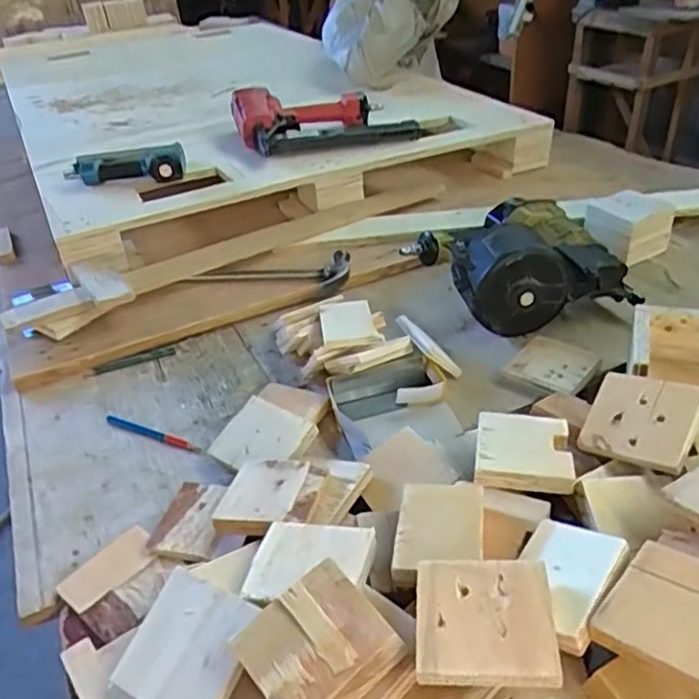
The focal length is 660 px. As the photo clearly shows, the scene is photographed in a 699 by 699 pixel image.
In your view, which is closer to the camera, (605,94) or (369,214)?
(369,214)

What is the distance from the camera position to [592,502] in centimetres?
55.1

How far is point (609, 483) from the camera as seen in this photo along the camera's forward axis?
55.9cm

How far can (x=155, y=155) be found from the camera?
1.060 m

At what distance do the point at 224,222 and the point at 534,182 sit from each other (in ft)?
1.983

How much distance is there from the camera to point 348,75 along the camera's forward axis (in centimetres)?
163.7

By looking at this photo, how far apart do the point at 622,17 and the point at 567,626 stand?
2.366 meters

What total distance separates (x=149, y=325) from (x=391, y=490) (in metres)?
0.432

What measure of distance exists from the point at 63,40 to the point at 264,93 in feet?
2.589

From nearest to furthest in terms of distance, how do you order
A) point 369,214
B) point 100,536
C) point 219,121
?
point 100,536 < point 369,214 < point 219,121

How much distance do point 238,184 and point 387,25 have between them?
0.729 metres

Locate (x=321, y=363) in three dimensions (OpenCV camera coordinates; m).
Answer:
(-0.033, 0.017, 0.781)

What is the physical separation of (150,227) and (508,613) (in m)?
0.792

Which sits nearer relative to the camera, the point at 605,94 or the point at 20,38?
the point at 20,38

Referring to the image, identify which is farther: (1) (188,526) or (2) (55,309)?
(2) (55,309)

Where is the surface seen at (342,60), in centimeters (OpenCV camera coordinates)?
(-1.6, -71.3, 161.9)

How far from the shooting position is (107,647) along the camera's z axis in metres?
0.510

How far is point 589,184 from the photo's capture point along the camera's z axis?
4.140 feet

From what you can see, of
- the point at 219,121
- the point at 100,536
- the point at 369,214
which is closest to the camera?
the point at 100,536

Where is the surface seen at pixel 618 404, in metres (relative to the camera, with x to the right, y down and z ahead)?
(0.252, 0.051, 0.615)

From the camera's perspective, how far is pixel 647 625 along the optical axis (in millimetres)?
425

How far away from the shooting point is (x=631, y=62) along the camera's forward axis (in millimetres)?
2315

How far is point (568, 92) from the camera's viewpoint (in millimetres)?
2472
